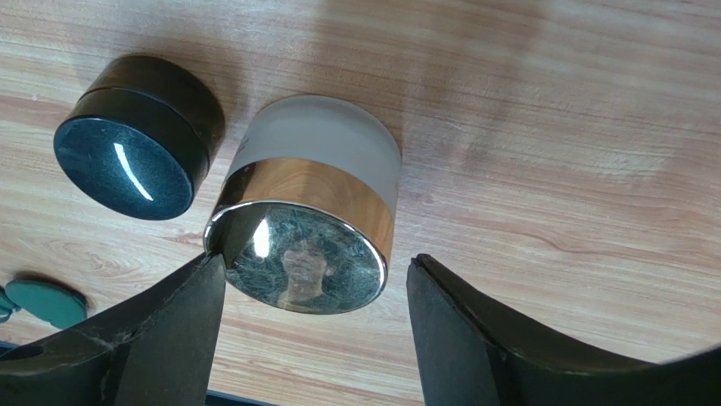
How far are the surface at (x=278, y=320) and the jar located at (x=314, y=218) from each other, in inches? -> 6.3
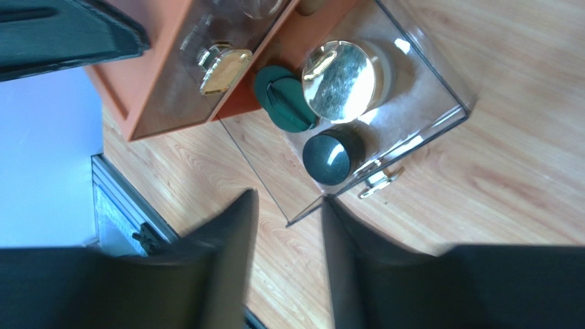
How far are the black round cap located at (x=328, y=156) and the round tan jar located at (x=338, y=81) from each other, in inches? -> 2.6
